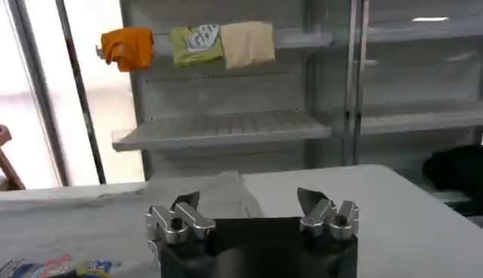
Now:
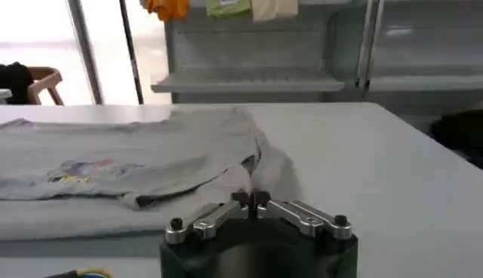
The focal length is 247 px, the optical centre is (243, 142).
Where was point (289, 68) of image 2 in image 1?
[269, 112]
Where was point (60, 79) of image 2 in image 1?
[9, 138]
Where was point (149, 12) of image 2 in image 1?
[108, 62]
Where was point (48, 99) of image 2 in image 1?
out of view
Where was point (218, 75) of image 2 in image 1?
[192, 126]
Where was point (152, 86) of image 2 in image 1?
[114, 144]
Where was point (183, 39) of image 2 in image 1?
[152, 88]
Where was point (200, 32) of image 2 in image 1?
[170, 80]
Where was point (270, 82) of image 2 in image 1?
[250, 132]
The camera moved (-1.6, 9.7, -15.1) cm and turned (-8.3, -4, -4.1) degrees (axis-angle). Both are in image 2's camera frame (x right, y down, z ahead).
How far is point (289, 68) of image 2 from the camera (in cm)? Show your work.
In image 1: (269, 112)
Lens distortion: small
Without the rotation = (269, 112) rotated by (8.3, 4, 4.1) degrees = (291, 77)
Shift in y = 77 − 68 = 9 px, too small to triangulate
Depth by eye ≈ 144.0 cm
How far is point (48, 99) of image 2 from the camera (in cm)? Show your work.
In image 1: out of view, so can't triangulate
Depth by eye ≈ 183.2 cm
